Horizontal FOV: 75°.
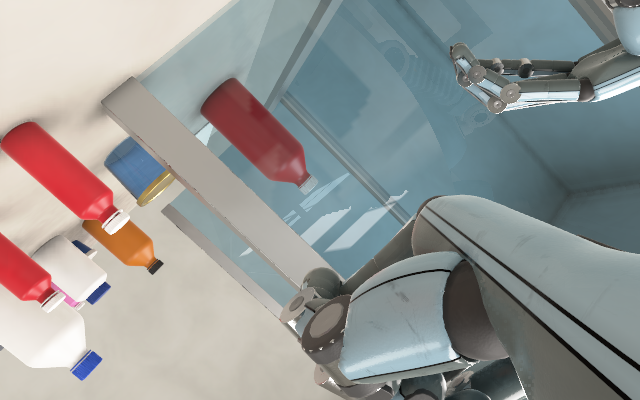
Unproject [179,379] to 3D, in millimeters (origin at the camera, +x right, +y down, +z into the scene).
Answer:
(-825, 1053, 2469)

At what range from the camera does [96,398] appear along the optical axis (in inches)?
91.69

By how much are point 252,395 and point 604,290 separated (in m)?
2.82

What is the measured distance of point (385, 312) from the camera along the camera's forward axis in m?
0.11

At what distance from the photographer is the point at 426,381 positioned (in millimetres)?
132

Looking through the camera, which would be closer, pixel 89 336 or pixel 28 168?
pixel 28 168

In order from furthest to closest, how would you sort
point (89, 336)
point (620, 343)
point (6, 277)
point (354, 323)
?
point (89, 336) > point (6, 277) > point (354, 323) > point (620, 343)

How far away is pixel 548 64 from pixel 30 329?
707 mm

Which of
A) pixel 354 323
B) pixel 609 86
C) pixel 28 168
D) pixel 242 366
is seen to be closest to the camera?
pixel 354 323

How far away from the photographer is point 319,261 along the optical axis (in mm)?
556

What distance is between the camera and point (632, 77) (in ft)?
1.10

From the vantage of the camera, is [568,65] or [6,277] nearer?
[568,65]

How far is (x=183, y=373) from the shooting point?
247.9cm

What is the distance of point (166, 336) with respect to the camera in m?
2.48

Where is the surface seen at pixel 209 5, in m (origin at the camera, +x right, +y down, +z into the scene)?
(-0.140, -0.246, 0.532)

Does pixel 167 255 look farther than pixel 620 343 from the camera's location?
Yes

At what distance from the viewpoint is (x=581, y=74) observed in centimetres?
36.3

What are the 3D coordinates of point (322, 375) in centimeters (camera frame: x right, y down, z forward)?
(0.1, 6.3, 15.2)

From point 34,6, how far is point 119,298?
243.5cm

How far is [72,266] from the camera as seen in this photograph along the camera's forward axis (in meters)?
0.78

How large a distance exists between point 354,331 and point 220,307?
2.62 meters

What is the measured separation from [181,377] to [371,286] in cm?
269.6

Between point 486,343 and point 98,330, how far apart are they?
106.53 inches
